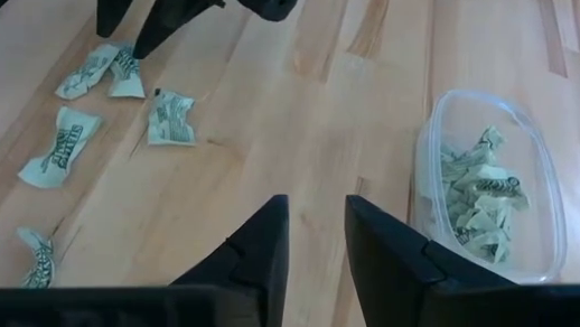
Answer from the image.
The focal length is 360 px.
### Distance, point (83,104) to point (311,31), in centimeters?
20.9 centimeters.

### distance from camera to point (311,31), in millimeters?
348 millimeters.

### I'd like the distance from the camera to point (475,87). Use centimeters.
36.1 centimeters.

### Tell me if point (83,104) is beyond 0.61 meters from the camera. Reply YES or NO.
NO.

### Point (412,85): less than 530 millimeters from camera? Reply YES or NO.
YES.

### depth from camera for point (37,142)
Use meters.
0.246 meters.

